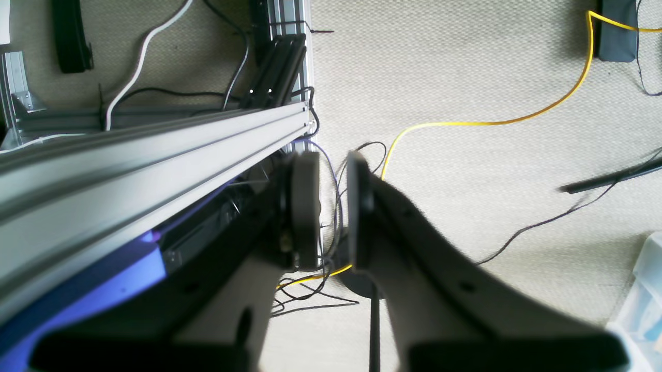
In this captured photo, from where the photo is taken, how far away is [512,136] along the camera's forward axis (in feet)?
1.534

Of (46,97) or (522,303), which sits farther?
(46,97)

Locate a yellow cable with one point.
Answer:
[491, 121]

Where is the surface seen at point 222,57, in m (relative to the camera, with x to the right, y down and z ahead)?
(-0.190, -0.224, 0.489)

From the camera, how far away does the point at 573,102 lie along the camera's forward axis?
438 mm

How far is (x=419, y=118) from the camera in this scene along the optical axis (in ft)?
1.561

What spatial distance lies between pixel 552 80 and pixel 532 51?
0.181 ft

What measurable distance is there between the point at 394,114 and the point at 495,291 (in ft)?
1.477

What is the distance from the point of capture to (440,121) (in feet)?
1.552

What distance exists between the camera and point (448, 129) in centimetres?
47.7

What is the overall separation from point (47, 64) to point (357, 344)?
0.874 metres

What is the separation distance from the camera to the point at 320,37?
0.447 m

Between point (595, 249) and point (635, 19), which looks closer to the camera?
point (635, 19)

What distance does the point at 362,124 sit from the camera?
0.490 meters

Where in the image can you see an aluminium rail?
(155,155)

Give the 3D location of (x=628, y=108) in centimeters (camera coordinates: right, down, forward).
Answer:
(45.9, -12.1, 43.0)

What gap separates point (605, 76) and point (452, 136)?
0.231m

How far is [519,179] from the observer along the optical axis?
1.611ft
